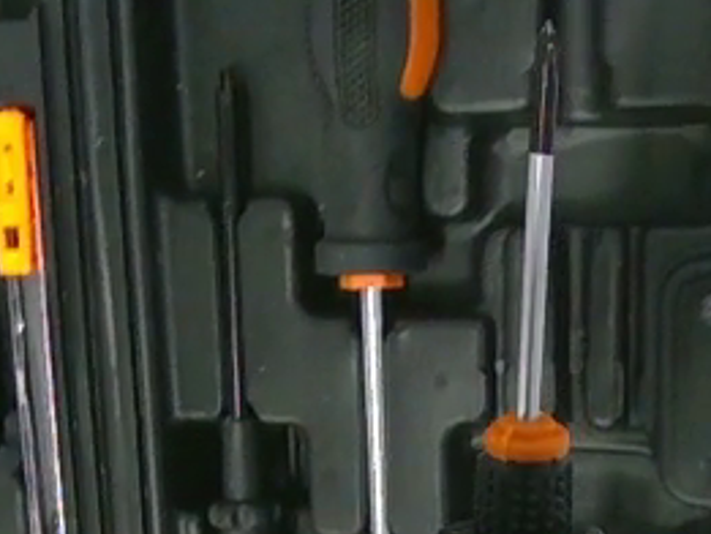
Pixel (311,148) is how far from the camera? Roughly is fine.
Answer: About 0.26 m
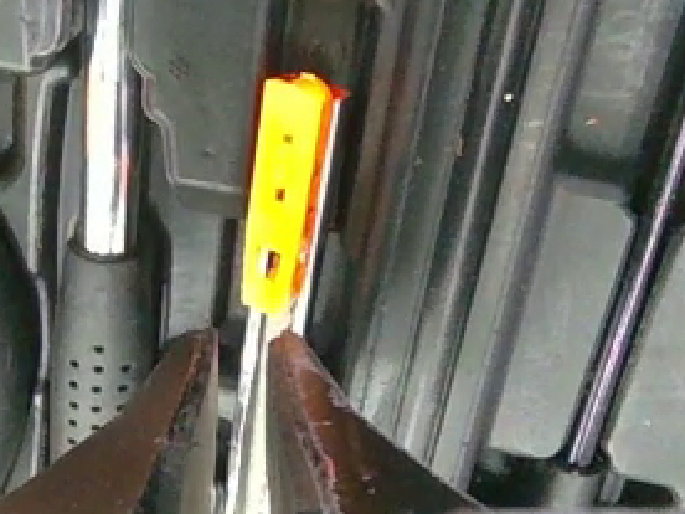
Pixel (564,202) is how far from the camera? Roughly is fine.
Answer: About 0.15 m
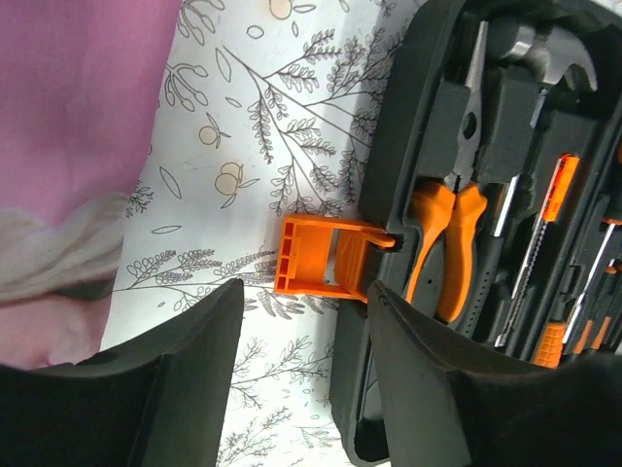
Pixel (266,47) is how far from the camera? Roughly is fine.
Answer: About 0.14 m
